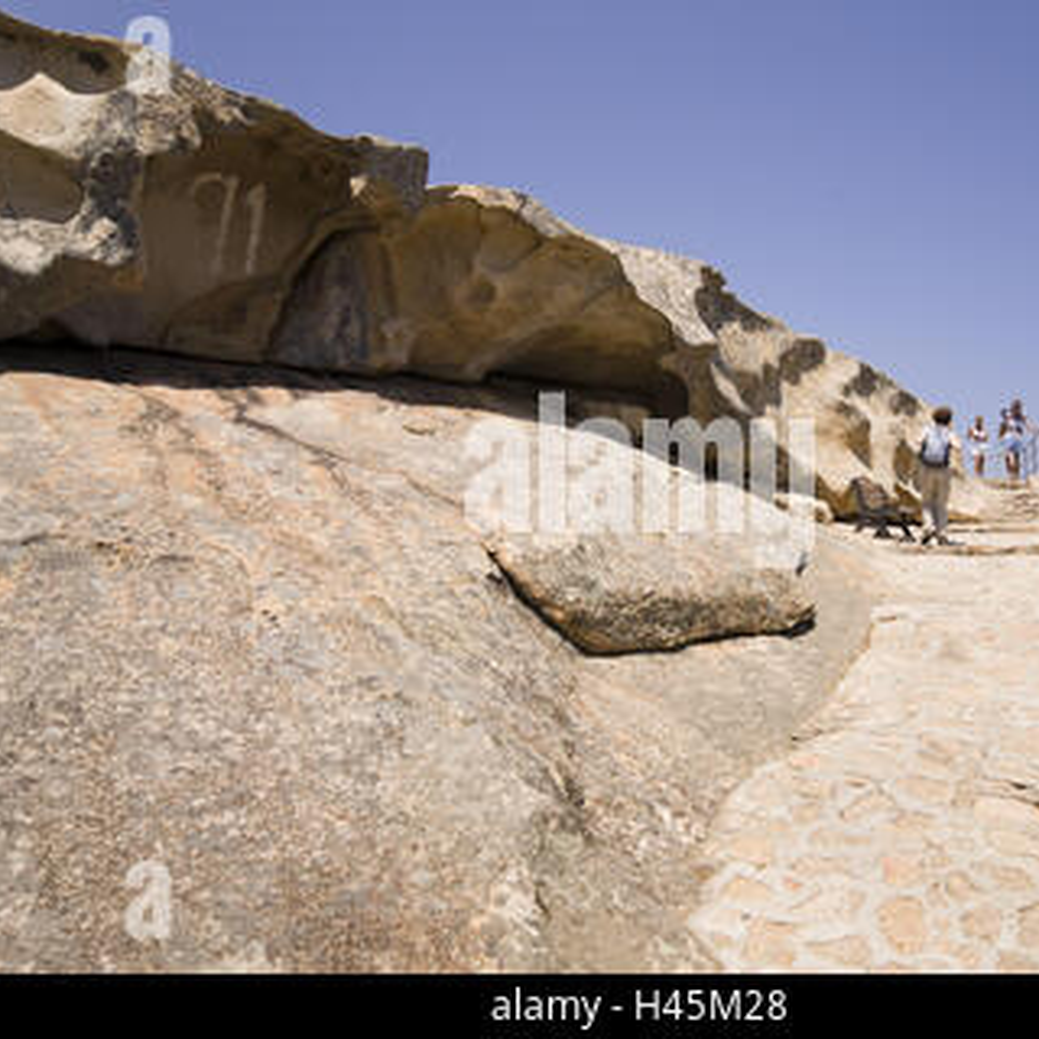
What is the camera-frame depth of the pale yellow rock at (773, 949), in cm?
293.6
